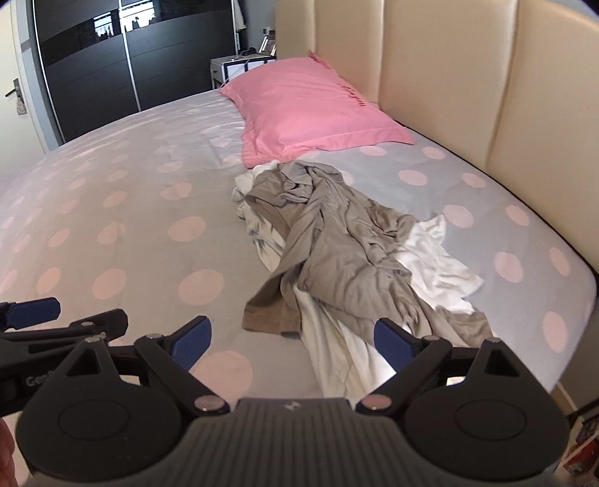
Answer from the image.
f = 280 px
What's the distance to the grey shirt at pixel (337, 255) from the camera position? Answer in millimetres. Digits only. -> 339
How far into the scene is the point at (233, 26), counting from the camera? Answer in millimetres. Digits only. -> 1867
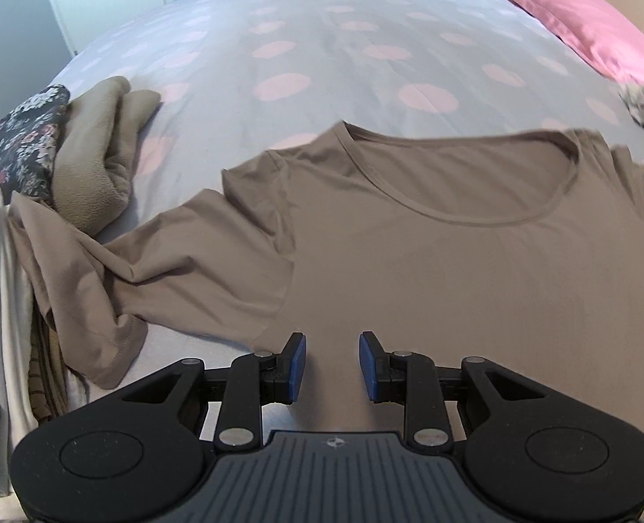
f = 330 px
What's the distance to the point at (290, 185) from the camera position? Answer in millimetres. Digits only. -> 271
How far into the scene is the bed at pixel (288, 45), counting from the camera? Answer in millimetres. Digits only. -> 463
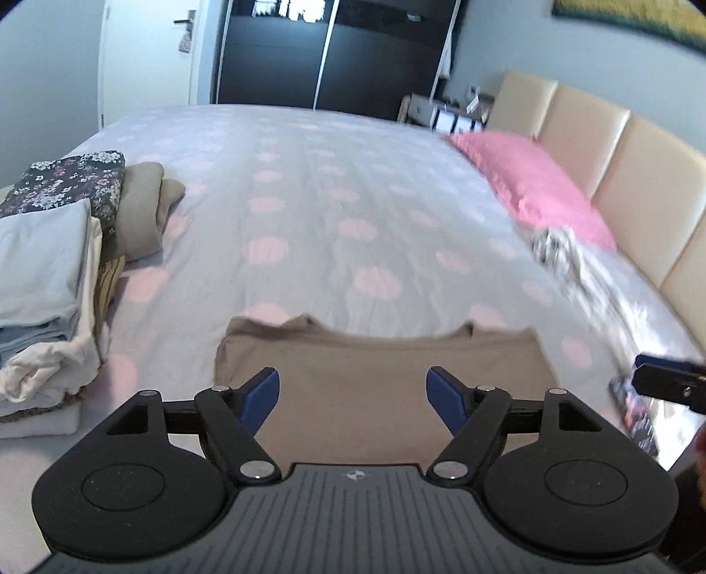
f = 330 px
What's the distance to the bed at pixel (335, 186) from the camera position? Answer in millimetres. Digits only. -> 727
How far into the scene is the point at (529, 54), counting from the camera? Answer in millimetres. Digits only. -> 1394
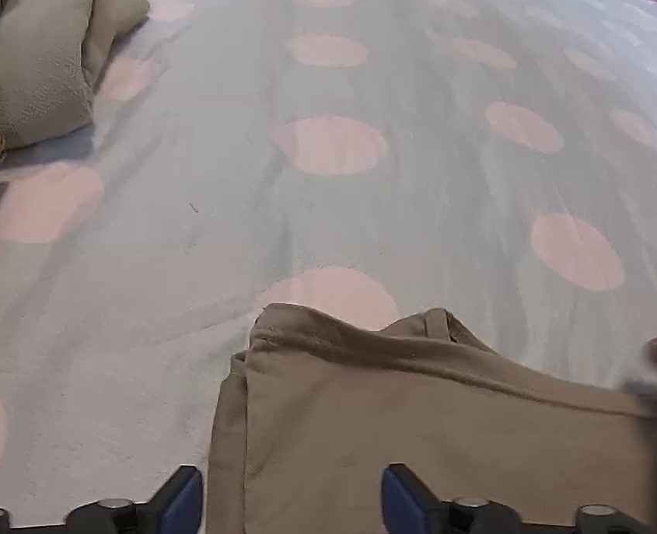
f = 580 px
What's the distance to the polka-dot bedsheet at pixel (331, 93) from the camera position? Answer in millimetres. Digits only. -> 431
How far into the scene is the tan garment at pixel (447, 443), counting from the camera? Answer in millimetres. Digits only. -> 224
